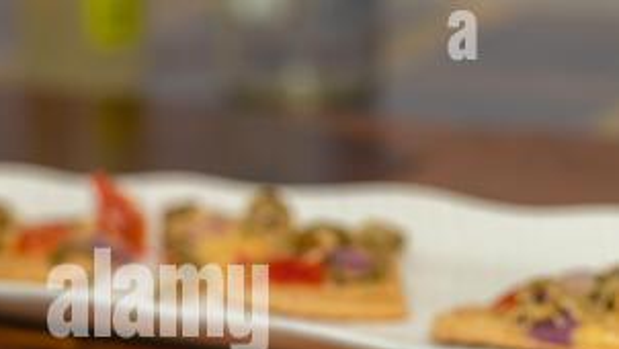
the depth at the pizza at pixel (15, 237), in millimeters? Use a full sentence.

The depth of the pizza at pixel (15, 237) is 1133 millimeters.

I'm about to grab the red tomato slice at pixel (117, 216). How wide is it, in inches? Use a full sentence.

The red tomato slice at pixel (117, 216) is roughly 0.6 inches across.

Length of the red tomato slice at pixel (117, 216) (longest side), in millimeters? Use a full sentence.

Taking its longest dimension, the red tomato slice at pixel (117, 216) measures about 34 millimeters.

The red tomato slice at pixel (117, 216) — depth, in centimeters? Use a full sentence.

The red tomato slice at pixel (117, 216) sits 114.2 centimeters from the camera.

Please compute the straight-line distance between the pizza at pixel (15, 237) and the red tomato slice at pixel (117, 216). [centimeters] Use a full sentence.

The actual distance between the pizza at pixel (15, 237) and the red tomato slice at pixel (117, 216) is close to 4.0 centimeters.

